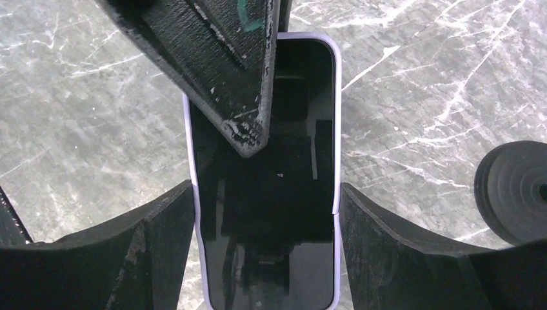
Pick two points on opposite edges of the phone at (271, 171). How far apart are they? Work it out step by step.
Real span ≈ 7.4 cm
Edges: (190, 171), (340, 171)
Span in the image = 340 - 190 = 150 px
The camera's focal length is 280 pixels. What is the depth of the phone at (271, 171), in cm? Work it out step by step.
Distance from the camera = focal length × real span / span in the image = 280 × 7.4 / 150 = 13.8 cm
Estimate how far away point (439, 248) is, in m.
0.065
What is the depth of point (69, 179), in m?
0.284
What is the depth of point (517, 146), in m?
0.282
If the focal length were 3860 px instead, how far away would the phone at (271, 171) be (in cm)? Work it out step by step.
Distance from the camera = focal length × real span / span in the image = 3860 × 7.4 / 150 = 190.4 cm
